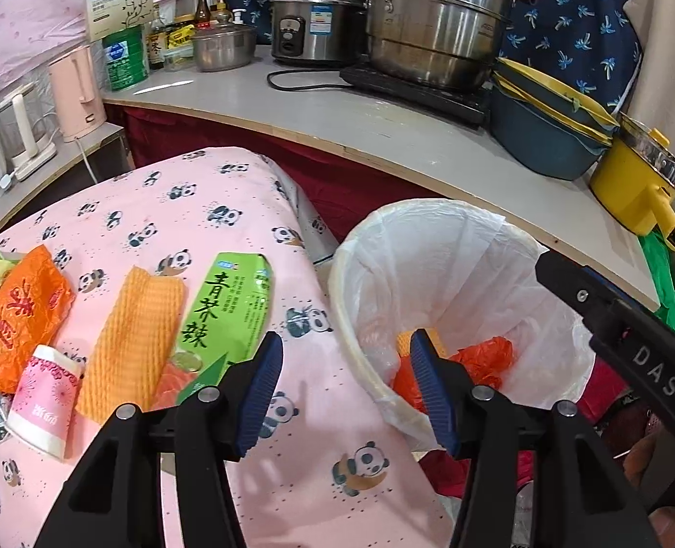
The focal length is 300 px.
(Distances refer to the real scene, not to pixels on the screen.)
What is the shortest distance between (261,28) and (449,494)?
169.7 cm

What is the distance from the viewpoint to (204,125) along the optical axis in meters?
0.46

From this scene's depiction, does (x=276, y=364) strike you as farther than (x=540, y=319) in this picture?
No

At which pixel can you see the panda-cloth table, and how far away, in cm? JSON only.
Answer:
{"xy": [159, 200], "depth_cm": 30.1}

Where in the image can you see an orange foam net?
[135, 331]

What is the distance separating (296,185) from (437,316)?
11.82 inches

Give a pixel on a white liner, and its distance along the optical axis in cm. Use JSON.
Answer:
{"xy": [446, 239], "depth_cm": 33.1}

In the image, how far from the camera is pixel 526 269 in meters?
0.29

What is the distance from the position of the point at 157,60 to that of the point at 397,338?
1070 millimetres

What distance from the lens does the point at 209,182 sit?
1.043 ft

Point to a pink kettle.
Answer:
[77,93]

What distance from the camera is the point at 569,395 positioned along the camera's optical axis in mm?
166

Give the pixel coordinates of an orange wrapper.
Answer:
[18,312]

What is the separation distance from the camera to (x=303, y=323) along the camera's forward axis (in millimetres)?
213

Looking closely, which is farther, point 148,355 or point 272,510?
point 148,355

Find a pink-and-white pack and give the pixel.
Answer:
(47, 399)

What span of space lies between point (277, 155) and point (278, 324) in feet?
1.00

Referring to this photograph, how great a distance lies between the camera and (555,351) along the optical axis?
0.23m

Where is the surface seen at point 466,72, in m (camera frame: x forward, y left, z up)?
(0.411, -0.232, 0.361)

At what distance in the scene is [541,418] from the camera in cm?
6.6

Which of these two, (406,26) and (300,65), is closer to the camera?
(406,26)

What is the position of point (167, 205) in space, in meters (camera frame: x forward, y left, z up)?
(0.296, 0.195, 0.076)

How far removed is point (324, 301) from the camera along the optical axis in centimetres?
23.3
